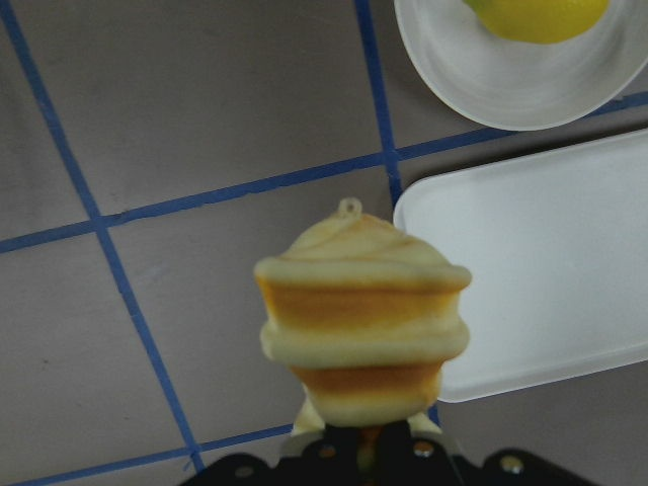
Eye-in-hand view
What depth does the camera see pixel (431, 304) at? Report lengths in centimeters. 13.3
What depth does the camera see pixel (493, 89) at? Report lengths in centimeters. 35.3
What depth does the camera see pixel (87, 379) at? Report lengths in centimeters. 42.6
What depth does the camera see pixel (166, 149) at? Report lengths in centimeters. 35.8
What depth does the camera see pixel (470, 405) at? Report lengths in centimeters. 46.6
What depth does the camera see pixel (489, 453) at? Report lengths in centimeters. 49.1
